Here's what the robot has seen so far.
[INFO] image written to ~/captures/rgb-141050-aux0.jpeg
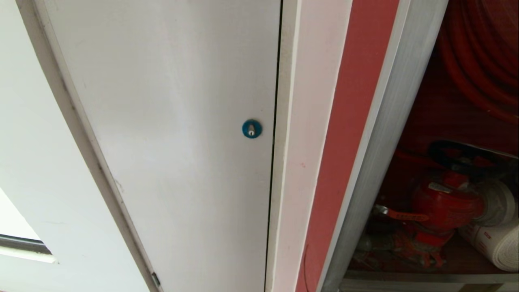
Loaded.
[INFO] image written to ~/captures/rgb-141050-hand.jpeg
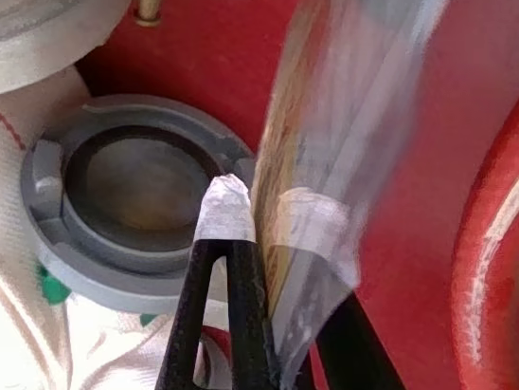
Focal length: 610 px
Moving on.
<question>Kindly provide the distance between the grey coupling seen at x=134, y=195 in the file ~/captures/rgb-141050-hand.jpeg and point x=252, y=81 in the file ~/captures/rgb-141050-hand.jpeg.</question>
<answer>7.0 cm</answer>
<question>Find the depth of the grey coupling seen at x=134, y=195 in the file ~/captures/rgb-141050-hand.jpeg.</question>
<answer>25.0 cm</answer>
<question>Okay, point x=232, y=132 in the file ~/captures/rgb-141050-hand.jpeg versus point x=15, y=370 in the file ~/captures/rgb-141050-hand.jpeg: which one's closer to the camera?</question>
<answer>point x=232, y=132 in the file ~/captures/rgb-141050-hand.jpeg</answer>
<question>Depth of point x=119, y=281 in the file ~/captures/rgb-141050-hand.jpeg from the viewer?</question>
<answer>22.5 cm</answer>
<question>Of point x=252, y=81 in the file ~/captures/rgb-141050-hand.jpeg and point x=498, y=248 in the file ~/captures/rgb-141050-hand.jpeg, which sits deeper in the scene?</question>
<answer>point x=252, y=81 in the file ~/captures/rgb-141050-hand.jpeg</answer>
